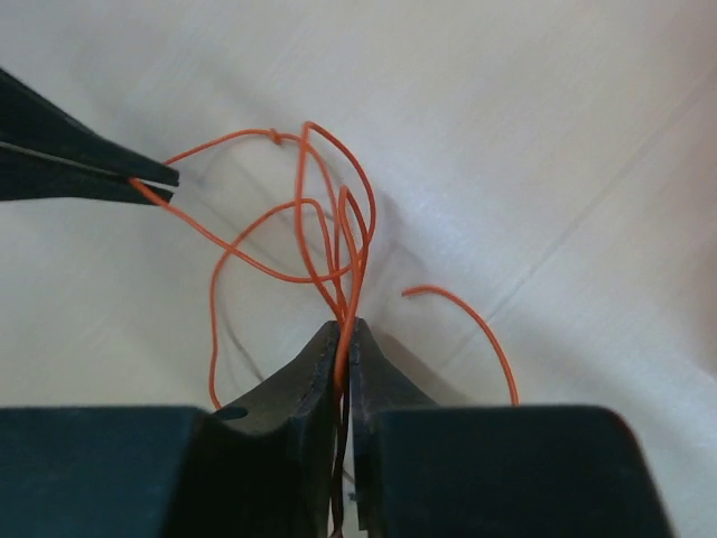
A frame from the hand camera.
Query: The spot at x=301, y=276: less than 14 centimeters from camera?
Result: no
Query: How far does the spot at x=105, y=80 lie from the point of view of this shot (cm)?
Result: About 23.1 centimeters.
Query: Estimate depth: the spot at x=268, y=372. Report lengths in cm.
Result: I'd say 17.5 centimeters.
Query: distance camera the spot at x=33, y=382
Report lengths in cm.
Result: 21.9 centimeters from the camera.
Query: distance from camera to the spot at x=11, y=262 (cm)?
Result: It's 23.7 centimeters away.
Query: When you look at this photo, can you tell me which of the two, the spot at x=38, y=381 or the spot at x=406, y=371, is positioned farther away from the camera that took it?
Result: I think the spot at x=38, y=381.
